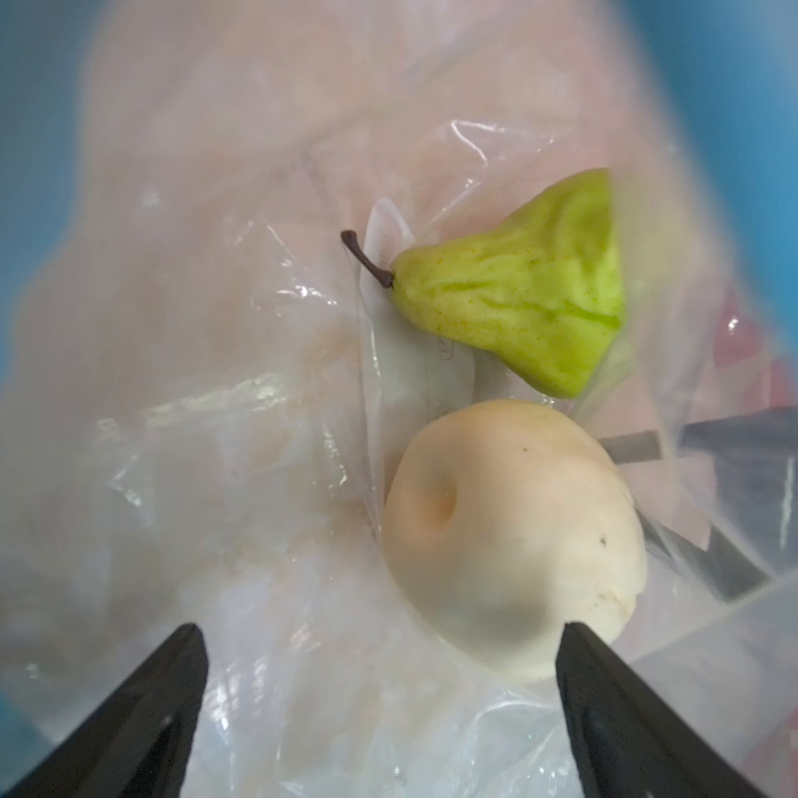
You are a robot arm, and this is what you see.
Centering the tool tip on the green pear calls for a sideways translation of 3.9cm right.
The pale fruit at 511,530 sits 3.8cm from the gripper's fingertips.
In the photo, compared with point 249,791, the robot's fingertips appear higher.
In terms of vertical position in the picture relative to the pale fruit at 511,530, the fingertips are further down.
